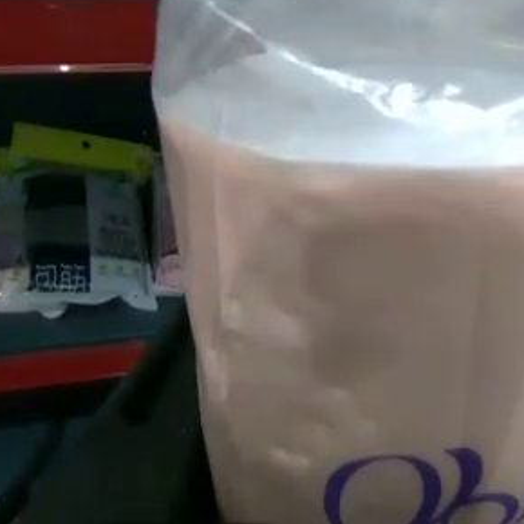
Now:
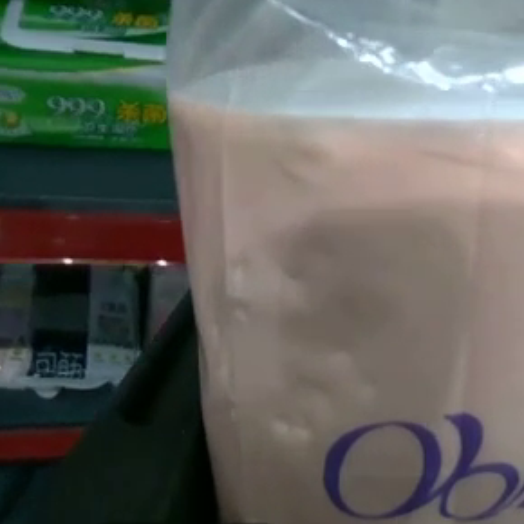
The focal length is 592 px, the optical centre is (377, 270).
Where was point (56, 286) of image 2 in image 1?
[49, 197]
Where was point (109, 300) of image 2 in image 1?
[109, 212]
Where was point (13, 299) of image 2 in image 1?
[6, 222]
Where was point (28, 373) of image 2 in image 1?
[28, 288]
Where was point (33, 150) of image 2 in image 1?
out of view
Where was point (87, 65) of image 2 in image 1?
out of view
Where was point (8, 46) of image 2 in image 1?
out of view
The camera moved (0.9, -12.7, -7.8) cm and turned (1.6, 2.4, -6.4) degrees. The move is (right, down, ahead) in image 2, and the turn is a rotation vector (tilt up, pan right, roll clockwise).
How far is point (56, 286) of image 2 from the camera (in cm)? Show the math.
Same point in image 1: (49, 197)
Lens distortion: small
Corrected for the turn = (49, 197) rotated by (-1.6, -2.4, 6.4) degrees = (27, 174)
Shift in y = 174 - 286 = -112 px
Pixels from centre = 174 - 270 = -96 px
Depth = (focal length × move down - pixels from centre × move ahead) / shift = (592 × (-12.7) - (-96) × (-7.8)) / (-112) = (-7518.4 - 748.8) / (-112) = -8267.2 / (-112) = 73.8 cm
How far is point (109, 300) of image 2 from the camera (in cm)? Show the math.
Same point in image 1: (109, 212)
Lens distortion: small
Corrected for the turn = (109, 212) rotated by (-1.6, -2.4, 6.4) degrees = (87, 196)
Shift in y = 196 - 300 = -104 px
Pixels from centre = 196 - 270 = -74 px
Depth = (focal length × move down - pixels from centre × move ahead) / shift = (592 × (-12.7) - (-74) × (-7.8)) / (-104) = (-7518.4 - 577.2) / (-104) = -8095.6 / (-104) = 77.8 cm
